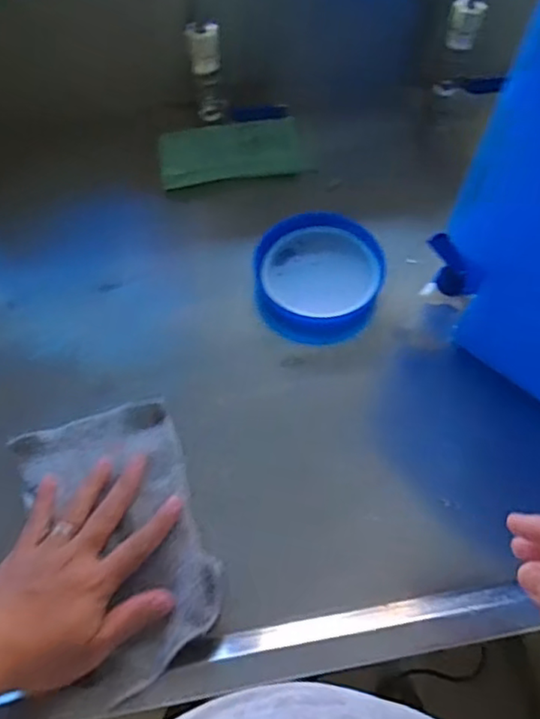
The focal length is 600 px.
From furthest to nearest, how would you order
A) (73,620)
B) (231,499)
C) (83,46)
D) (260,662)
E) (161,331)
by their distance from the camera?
1. (83,46)
2. (161,331)
3. (231,499)
4. (260,662)
5. (73,620)

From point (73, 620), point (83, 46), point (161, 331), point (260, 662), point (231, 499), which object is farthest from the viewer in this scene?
point (83, 46)

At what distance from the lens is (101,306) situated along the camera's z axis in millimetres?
568

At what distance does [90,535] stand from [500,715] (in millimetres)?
1145

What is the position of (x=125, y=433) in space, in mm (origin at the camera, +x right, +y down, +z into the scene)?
(-121, 62, 509)

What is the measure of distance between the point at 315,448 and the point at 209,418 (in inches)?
4.07

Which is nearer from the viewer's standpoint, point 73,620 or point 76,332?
point 73,620

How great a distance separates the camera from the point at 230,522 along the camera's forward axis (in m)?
0.504

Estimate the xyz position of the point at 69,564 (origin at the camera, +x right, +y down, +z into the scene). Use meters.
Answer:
(-0.140, 0.143, 0.427)

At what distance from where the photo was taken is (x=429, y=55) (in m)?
0.715

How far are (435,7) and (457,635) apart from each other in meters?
0.656

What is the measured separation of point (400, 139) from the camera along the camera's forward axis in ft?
2.554

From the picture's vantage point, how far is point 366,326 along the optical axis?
58.3 cm

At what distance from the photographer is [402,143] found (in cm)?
78.2

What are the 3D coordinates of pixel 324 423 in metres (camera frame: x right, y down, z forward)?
(0.051, 0.059, 0.560)

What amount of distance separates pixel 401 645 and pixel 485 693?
1011mm

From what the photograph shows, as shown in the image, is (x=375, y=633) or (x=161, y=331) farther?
(x=161, y=331)

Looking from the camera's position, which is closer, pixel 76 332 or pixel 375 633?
pixel 375 633

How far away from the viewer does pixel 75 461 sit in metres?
0.496

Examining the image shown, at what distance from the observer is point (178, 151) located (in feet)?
2.032

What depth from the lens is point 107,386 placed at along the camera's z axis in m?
0.533

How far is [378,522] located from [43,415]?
1.020ft

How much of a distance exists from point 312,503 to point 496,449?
17.9 cm
